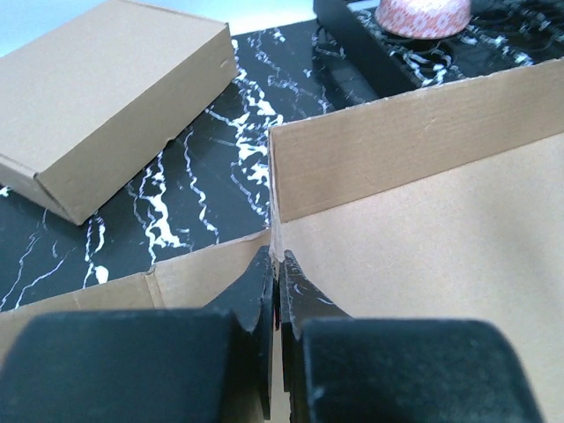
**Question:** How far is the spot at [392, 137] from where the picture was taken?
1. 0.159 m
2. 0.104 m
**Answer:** 1

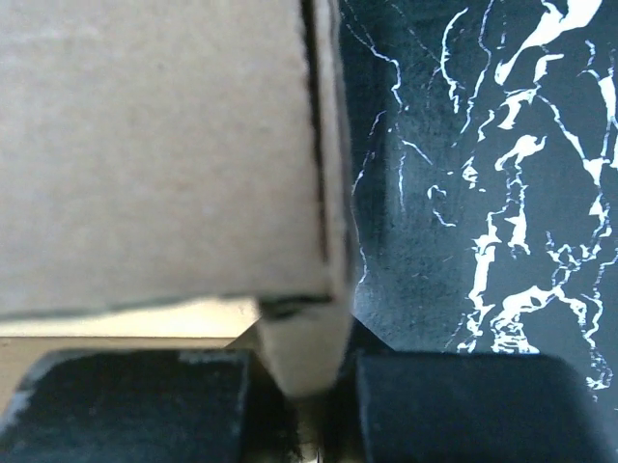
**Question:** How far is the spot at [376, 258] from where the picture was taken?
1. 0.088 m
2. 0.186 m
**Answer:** 2

